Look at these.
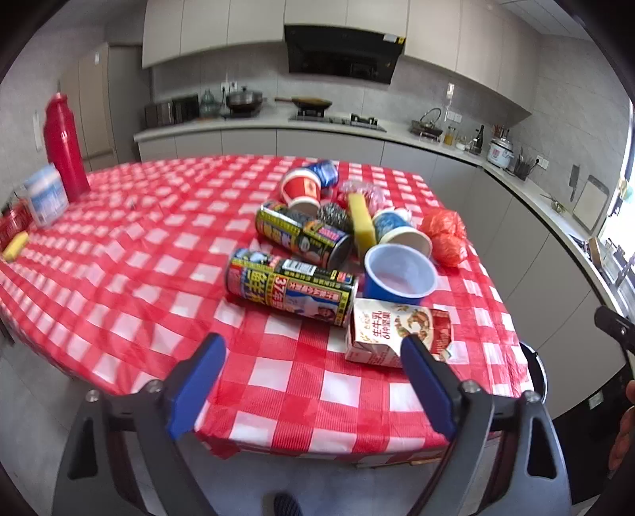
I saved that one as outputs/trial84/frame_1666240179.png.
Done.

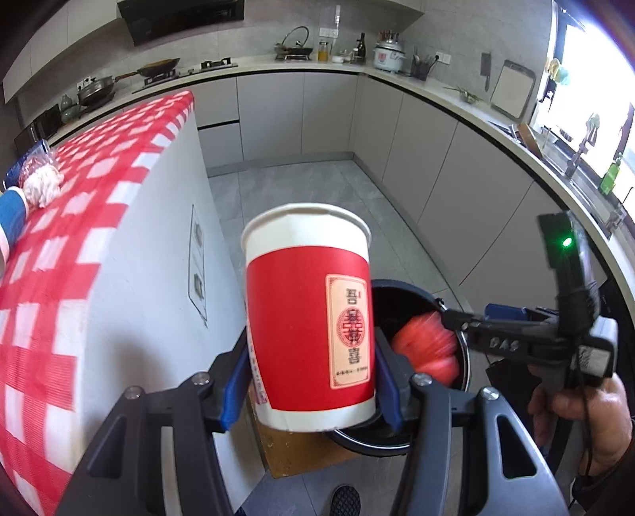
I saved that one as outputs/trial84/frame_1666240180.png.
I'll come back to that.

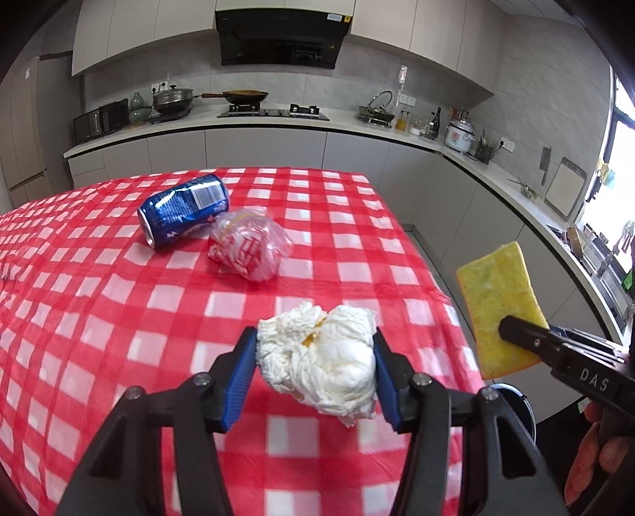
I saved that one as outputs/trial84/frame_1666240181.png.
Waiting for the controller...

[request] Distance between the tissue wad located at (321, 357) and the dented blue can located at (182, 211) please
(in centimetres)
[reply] Somewhere around 22.7 centimeters.
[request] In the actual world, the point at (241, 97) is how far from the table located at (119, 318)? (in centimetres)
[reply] It's about 168.7 centimeters.
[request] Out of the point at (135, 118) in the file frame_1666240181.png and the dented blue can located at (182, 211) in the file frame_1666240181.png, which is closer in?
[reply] Going with the dented blue can located at (182, 211) in the file frame_1666240181.png.
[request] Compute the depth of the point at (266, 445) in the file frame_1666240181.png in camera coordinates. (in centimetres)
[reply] About 13.1 centimeters.
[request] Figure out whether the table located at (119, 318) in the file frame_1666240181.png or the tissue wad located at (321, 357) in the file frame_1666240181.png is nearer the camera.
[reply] I'd say the tissue wad.
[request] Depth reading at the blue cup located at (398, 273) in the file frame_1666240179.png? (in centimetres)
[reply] That's 27.7 centimeters.
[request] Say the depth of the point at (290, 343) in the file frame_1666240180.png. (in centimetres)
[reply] Looks like 8.5 centimeters.
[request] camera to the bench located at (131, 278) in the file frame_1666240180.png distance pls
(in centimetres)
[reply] It's about 13.9 centimeters away.
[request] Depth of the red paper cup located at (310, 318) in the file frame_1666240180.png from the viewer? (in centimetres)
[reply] About 8.7 centimeters from the camera.
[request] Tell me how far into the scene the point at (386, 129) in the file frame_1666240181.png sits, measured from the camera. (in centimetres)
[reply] Around 150.3 centimeters.
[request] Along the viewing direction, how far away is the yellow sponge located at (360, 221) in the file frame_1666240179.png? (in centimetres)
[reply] I'd say 29.0 centimeters.
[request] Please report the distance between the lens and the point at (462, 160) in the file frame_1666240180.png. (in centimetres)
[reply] That's 83.2 centimeters.
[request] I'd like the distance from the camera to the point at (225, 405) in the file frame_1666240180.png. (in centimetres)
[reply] 6.7 centimeters or so.
